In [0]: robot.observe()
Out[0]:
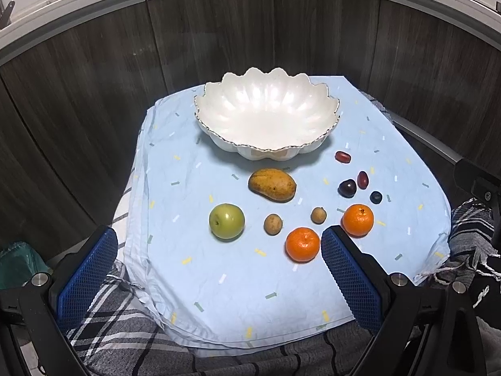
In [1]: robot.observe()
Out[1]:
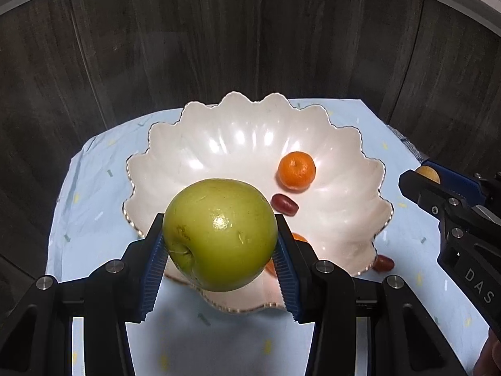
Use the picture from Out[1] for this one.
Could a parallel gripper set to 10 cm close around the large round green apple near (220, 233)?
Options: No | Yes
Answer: Yes
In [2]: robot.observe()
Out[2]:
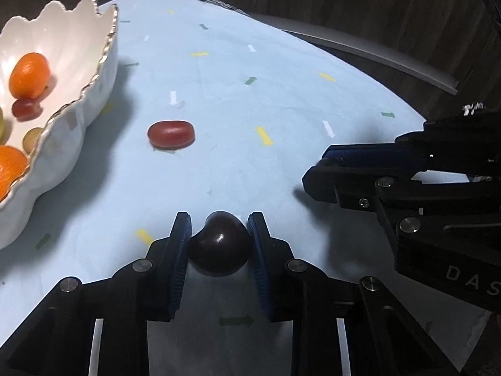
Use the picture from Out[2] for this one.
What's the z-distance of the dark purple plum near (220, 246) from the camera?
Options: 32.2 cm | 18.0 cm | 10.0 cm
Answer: 10.0 cm
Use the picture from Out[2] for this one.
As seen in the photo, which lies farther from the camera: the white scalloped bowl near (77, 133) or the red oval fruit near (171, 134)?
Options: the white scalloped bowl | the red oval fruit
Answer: the red oval fruit
